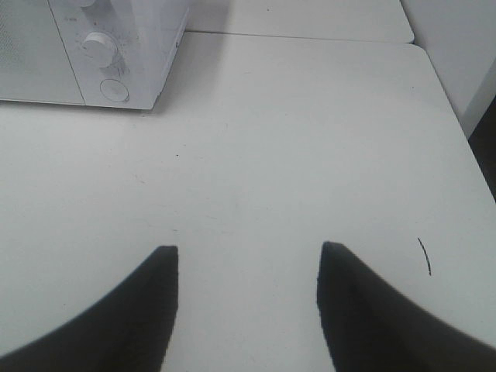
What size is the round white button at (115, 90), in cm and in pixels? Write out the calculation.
Physical span ~ 3.5 cm
Edge pixels: (101, 90), (127, 90)
Span in pixels = 127 - 101 = 26 px
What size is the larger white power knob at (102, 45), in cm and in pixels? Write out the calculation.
Physical span ~ 3.4 cm
Edge pixels: (89, 59), (110, 38)
Span in pixels = sqrt((110 - 89)**2 + (59 - 38)**2) = 30 px
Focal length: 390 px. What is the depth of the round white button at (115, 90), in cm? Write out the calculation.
Distance from the camera = focal length * physical span / span in pixels = 390 * 3.5 / 26 = 52.5 cm
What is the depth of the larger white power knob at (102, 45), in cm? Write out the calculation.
Distance from the camera = focal length * physical span / span in pixels = 390 * 3.4 / 30 = 44.2 cm
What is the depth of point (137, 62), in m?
0.470
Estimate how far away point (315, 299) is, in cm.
37.6
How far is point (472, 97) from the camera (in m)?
0.525
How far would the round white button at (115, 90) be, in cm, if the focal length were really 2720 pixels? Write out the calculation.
Distance from the camera = focal length * physical span / span in pixels = 2720 * 3.5 / 26 = 366.2 cm
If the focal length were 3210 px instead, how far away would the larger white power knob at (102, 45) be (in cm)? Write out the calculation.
Distance from the camera = focal length * physical span / span in pixels = 3210 * 3.4 / 30 = 363.8 cm
